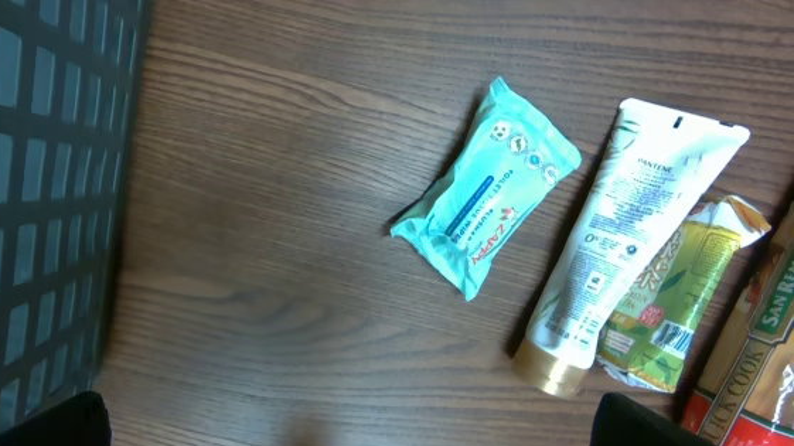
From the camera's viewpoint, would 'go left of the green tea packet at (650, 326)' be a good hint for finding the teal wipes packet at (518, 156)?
yes

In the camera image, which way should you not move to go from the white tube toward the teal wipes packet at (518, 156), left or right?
right

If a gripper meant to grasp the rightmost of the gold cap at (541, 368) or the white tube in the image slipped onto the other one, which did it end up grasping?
the gold cap

